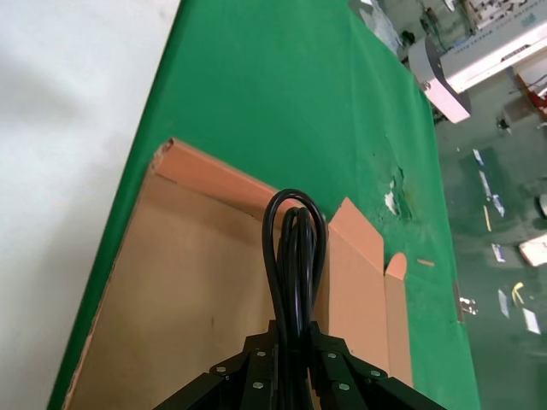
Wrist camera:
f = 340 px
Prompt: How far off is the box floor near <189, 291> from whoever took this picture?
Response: 28.3 centimeters

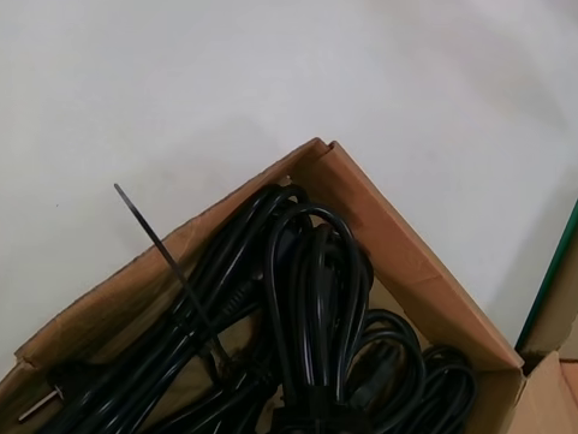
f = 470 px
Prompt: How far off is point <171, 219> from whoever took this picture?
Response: 26.2 centimeters

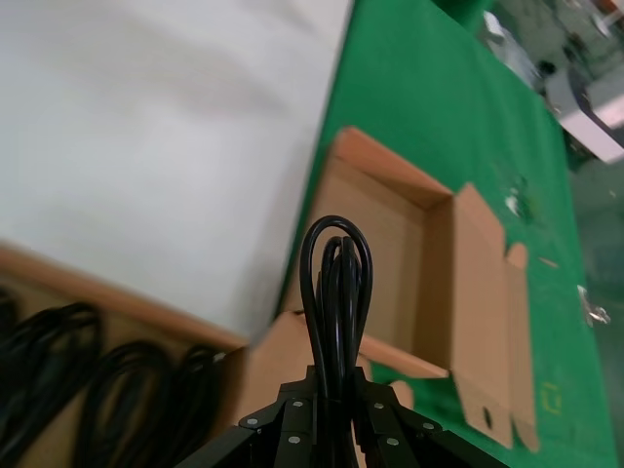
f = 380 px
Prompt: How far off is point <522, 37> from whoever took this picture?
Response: 329.0 centimeters

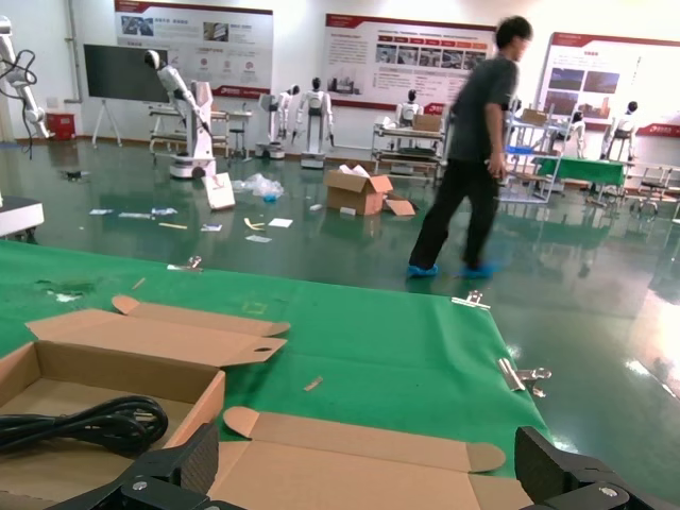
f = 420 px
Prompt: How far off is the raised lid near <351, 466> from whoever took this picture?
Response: 42.6 centimeters

